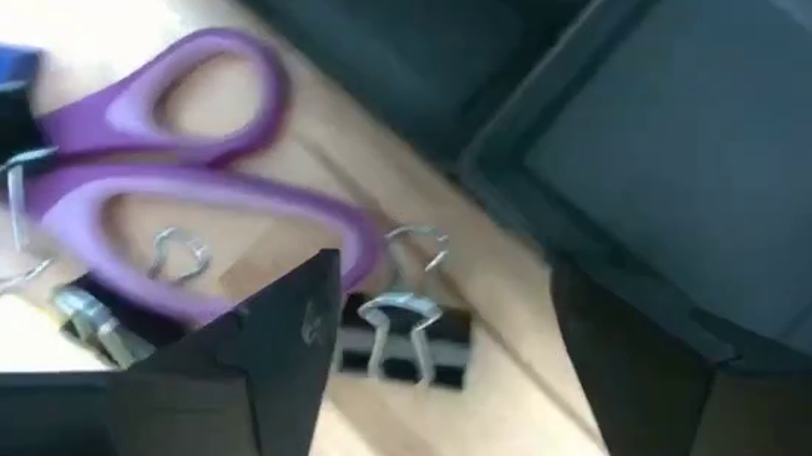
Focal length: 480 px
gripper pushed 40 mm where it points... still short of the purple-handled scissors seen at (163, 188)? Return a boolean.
False
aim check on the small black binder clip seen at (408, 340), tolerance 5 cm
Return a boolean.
True
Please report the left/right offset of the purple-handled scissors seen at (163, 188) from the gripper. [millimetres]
Left by 76 mm.
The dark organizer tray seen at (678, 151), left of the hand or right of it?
Right.
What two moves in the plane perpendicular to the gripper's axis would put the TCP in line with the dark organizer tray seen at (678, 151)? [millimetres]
Right by 58 mm, up by 23 mm.
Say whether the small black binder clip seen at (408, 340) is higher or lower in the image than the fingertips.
Lower.
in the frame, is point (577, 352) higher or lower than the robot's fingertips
Lower.
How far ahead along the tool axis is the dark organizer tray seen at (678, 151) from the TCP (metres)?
0.023 m.
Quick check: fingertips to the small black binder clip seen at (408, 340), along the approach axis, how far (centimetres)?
0.8 cm.
